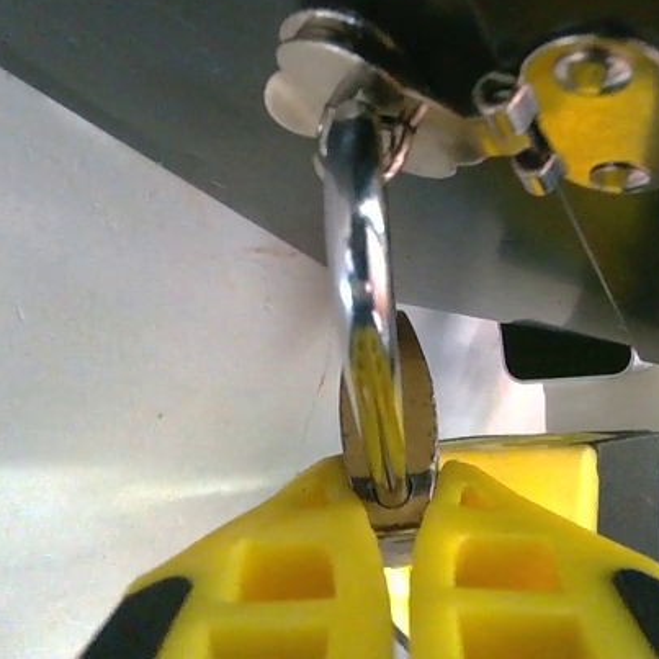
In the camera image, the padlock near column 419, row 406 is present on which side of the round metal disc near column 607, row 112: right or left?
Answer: Left
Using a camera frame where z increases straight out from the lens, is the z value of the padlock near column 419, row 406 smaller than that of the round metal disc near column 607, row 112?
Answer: No
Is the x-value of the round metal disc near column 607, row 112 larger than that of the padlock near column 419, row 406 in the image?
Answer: Yes
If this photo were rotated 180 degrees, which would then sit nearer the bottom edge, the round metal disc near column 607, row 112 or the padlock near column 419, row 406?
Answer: The round metal disc
